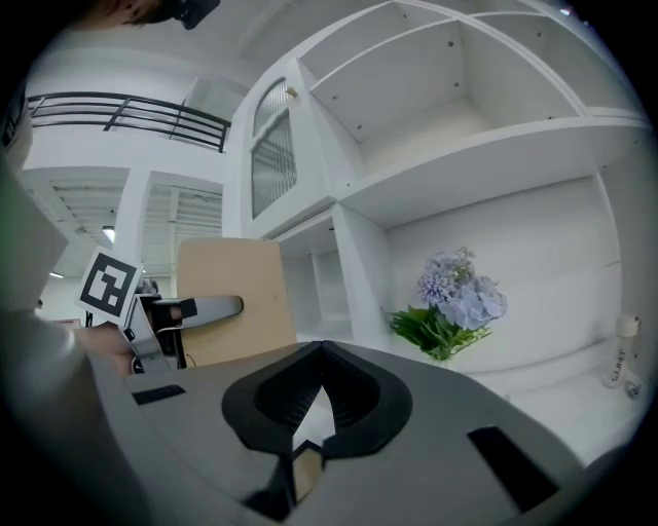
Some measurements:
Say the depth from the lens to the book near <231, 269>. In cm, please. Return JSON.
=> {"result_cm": 19}
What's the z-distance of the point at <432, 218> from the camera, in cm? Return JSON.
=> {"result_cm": 33}
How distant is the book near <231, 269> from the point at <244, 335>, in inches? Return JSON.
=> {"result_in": 4}
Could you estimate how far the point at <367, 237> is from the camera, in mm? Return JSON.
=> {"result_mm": 276}
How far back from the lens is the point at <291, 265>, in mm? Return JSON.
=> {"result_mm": 466}
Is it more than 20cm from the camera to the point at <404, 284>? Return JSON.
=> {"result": true}
